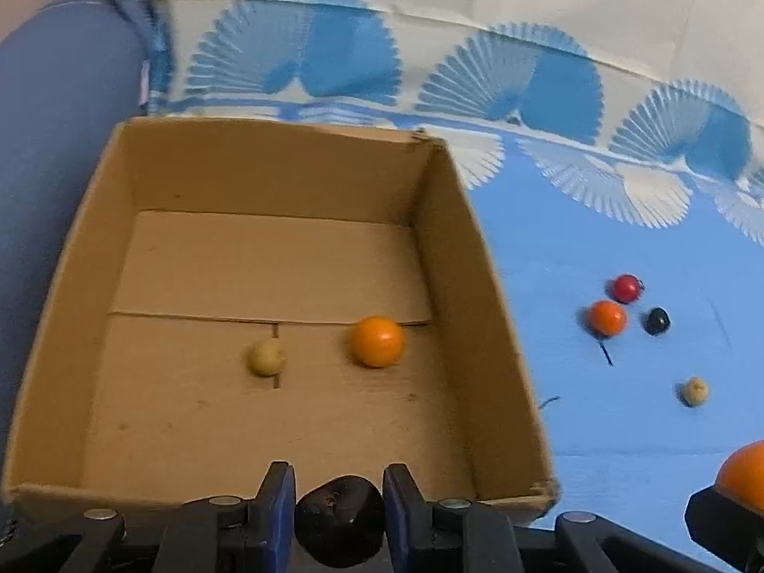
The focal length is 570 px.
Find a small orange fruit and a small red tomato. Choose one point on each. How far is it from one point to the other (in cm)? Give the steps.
Small orange fruit: pixel (377, 340), depth ≈ 42.2 cm
Small red tomato: pixel (625, 288), depth ≈ 55.7 cm
Gap in the image plane ≈ 28.1 cm
Depth gap = 55.7 - 42.2 = 13.5 cm
Total distance = √(gap in the image plane² + depth gap²) = √(28.1² + 13.5²) = 31.2 cm
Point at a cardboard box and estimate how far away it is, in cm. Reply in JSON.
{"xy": [214, 235], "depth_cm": 51.0}
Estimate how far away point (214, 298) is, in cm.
46.6
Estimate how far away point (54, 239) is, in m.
0.40
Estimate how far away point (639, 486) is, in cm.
42.5
